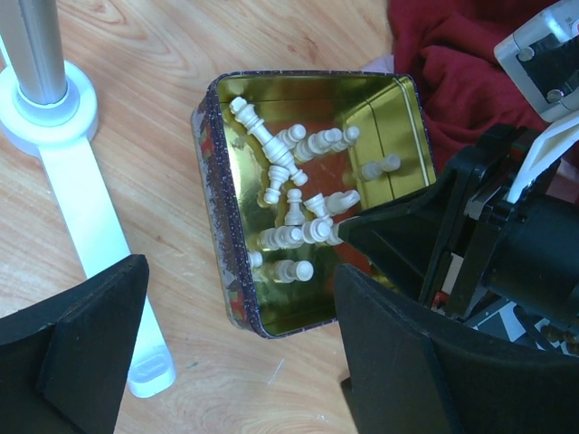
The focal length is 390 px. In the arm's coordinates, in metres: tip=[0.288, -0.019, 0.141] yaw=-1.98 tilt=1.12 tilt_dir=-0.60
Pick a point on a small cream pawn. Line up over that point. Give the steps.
Small cream pawn: pixel (278, 172)
Going straight down, the gripper lands at: (169, 283)
Gap right in the image ≈ 0.070 m
Gap up in the image ≈ 0.084 m
Image right, in the arm's axes = (cos(yaw), sin(yaw)) = (cos(-1.98), sin(-1.98)) = (-0.398, -0.917)
Image up, in the arm's axes = (-sin(yaw), cos(yaw)) = (0.917, -0.398)
Move = gap right * image right + gap up * image up = 0.070 * (-0.398, -0.917) + 0.084 * (0.917, -0.398) = (0.049, -0.098) m
Goal = tip + move = (0.288, -0.019) + (0.049, -0.098) = (0.337, -0.117) m
Distance to move = sqrt(0.049^2 + (-0.098)^2) = 0.110 m
Lined up to begin with (within 0.02 m)? 0.110 >= 0.02, so no
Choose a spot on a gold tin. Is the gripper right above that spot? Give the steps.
Gold tin: pixel (326, 99)
Going straight down, the gripper lands at: (169, 283)
Gap right in the image ≈ 0.118 m
Gap up in the image ≈ 0.157 m
Image right, in the arm's axes = (cos(yaw), sin(yaw)) = (cos(-1.98), sin(-1.98)) = (-0.398, -0.917)
Image up, in the arm's axes = (-sin(yaw), cos(yaw)) = (0.917, -0.398)
Move = gap right * image right + gap up * image up = 0.118 * (-0.398, -0.917) + 0.157 * (0.917, -0.398) = (0.097, -0.171) m
Goal = tip + move = (0.288, -0.019) + (0.097, -0.171) = (0.385, -0.190) m
Distance to move = sqrt(0.097^2 + (-0.171)^2) = 0.197 m
Lined up (within 0.02 m)? 0.197 >= 0.02, so no
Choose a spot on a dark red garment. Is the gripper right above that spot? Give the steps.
Dark red garment: pixel (449, 31)
Going straight down, the gripper lands at: (169, 283)
Gap right in the image ≈ 0.210 m
Gap up in the image ≈ 0.217 m
Image right, in the arm's axes = (cos(yaw), sin(yaw)) = (cos(-1.98), sin(-1.98)) = (-0.398, -0.917)
Image up, in the arm's axes = (-sin(yaw), cos(yaw)) = (0.917, -0.398)
Move = gap right * image right + gap up * image up = 0.210 * (-0.398, -0.917) + 0.217 * (0.917, -0.398) = (0.115, -0.279) m
Goal = tip + move = (0.288, -0.019) + (0.115, -0.279) = (0.403, -0.298) m
Distance to move = sqrt(0.115^2 + (-0.279)^2) = 0.302 m
Lined up (within 0.02 m)? 0.302 >= 0.02, so no
